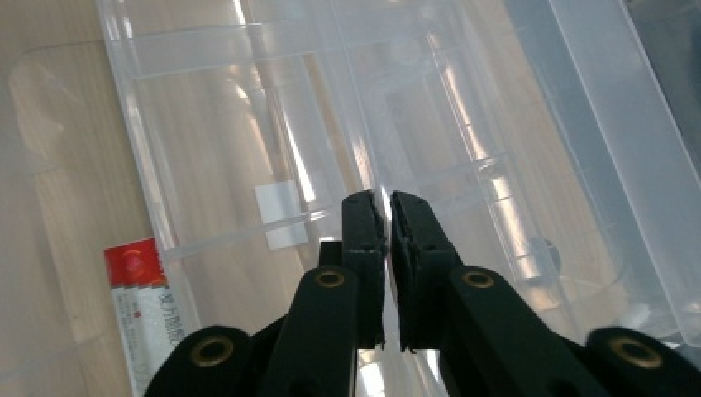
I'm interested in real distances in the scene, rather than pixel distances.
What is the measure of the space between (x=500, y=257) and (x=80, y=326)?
33.3cm

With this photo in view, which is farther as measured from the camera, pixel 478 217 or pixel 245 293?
pixel 478 217

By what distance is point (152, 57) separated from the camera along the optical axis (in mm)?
282

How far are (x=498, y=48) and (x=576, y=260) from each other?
9.06 inches

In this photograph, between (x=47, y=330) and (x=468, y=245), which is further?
(x=468, y=245)

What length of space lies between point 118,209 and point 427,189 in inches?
9.64

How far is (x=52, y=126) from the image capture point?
254 mm

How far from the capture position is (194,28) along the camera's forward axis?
0.971ft

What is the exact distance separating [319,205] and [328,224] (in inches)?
0.64

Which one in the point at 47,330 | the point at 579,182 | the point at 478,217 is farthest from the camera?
the point at 579,182

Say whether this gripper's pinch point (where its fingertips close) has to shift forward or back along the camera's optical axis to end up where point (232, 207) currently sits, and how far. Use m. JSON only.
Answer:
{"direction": "forward", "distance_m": 0.164}

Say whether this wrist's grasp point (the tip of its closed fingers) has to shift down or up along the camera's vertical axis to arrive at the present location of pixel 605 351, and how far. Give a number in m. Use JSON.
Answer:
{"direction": "down", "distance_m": 0.017}

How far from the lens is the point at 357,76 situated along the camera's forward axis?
32.6cm

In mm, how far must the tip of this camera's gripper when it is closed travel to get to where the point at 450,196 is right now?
233

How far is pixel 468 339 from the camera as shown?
0.061 m

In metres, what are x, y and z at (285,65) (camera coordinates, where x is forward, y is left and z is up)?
(0.312, 0.056, 0.115)

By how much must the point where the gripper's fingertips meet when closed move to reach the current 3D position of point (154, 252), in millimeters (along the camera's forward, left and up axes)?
(121, 137, -29)

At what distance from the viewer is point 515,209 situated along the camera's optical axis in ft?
1.135

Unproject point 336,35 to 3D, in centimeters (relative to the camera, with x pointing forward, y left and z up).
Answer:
(33.2, 1.3, 15.0)

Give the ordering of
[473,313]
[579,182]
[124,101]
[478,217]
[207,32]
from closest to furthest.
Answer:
[473,313] < [124,101] < [207,32] < [478,217] < [579,182]

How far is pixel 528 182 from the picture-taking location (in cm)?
35.5

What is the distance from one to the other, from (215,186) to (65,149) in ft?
0.344

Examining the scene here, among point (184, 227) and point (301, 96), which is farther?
point (301, 96)

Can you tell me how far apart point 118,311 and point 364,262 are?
0.700ft

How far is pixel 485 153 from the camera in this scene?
13.73 inches

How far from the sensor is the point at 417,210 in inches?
3.72

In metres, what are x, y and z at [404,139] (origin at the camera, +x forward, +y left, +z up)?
(0.324, -0.049, 0.052)
